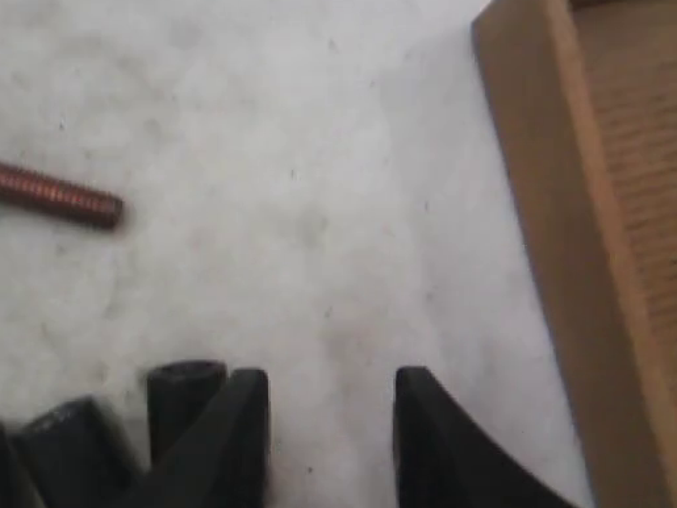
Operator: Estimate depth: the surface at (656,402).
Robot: approx. 13.3cm
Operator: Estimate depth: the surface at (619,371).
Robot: approx. 13.9cm
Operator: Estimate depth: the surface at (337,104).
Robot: approx. 16.3cm
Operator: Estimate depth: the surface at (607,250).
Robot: approx. 13.0cm
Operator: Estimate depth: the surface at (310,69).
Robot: approx. 16.1cm
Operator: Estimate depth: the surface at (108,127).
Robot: approx. 15.1cm
